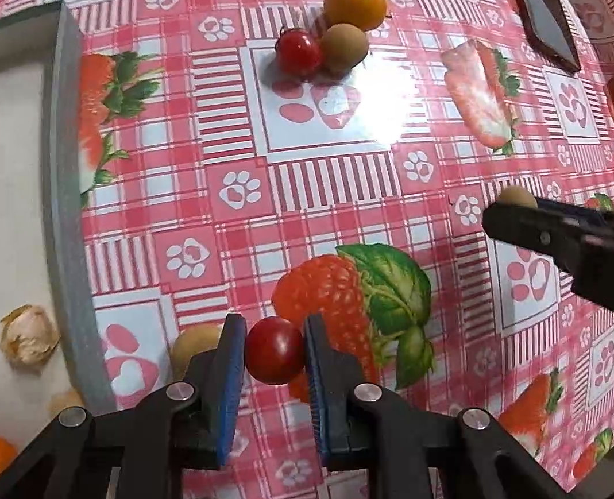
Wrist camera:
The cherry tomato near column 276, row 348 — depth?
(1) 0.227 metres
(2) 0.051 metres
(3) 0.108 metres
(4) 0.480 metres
3

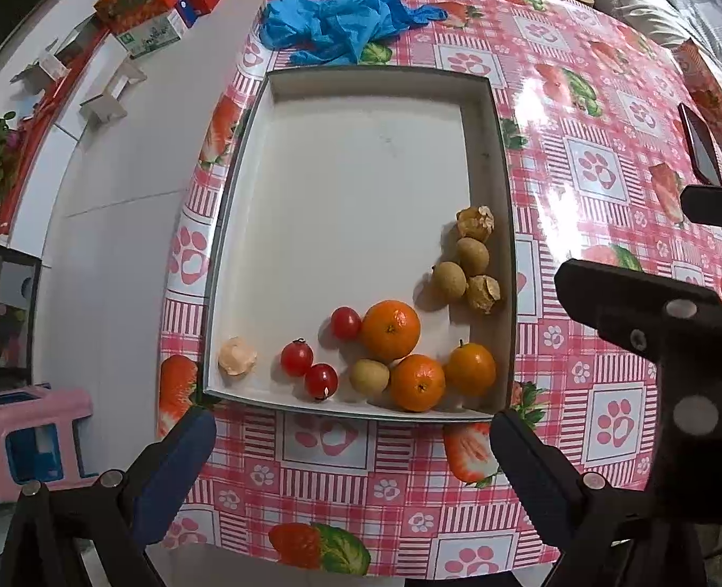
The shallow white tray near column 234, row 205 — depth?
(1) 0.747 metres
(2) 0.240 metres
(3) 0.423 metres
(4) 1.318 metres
2

